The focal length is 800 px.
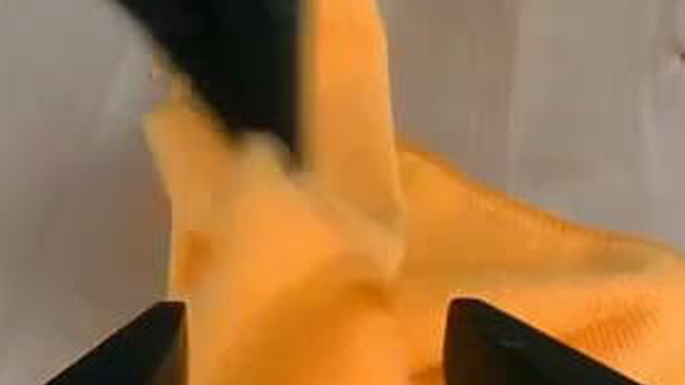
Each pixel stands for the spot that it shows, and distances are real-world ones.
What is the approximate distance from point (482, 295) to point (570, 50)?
0.442 feet

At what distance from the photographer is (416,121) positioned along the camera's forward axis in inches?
11.47

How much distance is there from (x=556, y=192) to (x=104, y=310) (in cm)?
15.8

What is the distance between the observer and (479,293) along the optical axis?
0.741 ft

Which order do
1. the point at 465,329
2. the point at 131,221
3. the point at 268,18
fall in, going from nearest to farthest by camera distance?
the point at 465,329
the point at 268,18
the point at 131,221

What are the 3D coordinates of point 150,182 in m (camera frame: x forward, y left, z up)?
(0.262, 0.065, 0.003)

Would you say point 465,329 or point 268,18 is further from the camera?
point 268,18

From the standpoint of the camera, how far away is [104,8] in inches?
11.65

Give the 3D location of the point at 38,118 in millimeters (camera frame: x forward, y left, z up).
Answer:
(267, 107, 26)

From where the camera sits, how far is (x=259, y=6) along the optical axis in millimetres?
157

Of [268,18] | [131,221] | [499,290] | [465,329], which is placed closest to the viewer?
[465,329]

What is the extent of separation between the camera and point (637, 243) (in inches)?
9.88

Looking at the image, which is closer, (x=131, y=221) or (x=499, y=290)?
(x=499, y=290)

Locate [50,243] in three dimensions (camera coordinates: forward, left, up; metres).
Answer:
(0.245, 0.094, -0.016)

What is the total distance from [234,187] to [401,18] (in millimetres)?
172

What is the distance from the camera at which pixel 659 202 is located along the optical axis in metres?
0.29

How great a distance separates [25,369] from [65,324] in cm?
1.7

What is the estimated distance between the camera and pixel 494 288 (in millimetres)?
228

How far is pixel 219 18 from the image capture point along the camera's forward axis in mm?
159

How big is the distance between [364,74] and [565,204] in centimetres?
11.8

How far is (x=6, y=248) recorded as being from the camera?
0.24 metres

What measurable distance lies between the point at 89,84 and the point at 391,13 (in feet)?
0.39
